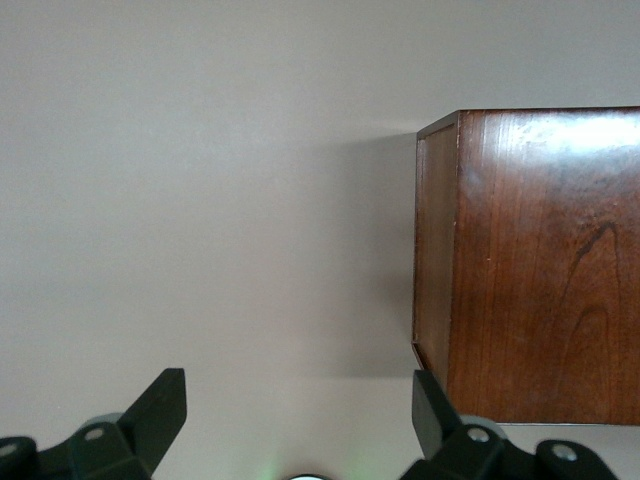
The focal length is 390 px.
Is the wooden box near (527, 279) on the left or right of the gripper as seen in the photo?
Right.
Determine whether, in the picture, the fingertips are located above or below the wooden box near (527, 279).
In the picture, the fingertips are below the wooden box near (527, 279).
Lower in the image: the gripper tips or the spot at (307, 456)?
In the image, the spot at (307, 456) appears lower than the gripper tips.
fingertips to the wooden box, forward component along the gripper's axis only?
Roughly 24.5 cm ahead of the tips.
